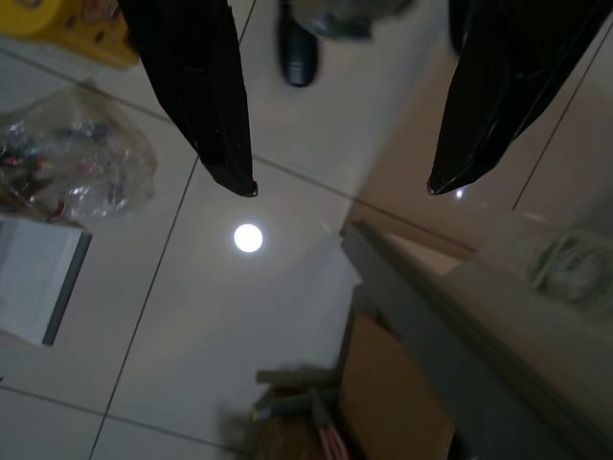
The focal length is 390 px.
The distance from the camera to the plastic bag at (78, 163) is 62.3cm.
Out of the surface at (80, 240) and the surface at (74, 47), the one further from the camera is the surface at (80, 240).
The distance between the lens and the surface at (92, 304) is 70.0cm.
Relative to the camera, the surface at (70, 80) sits at a depth of 61.5cm.
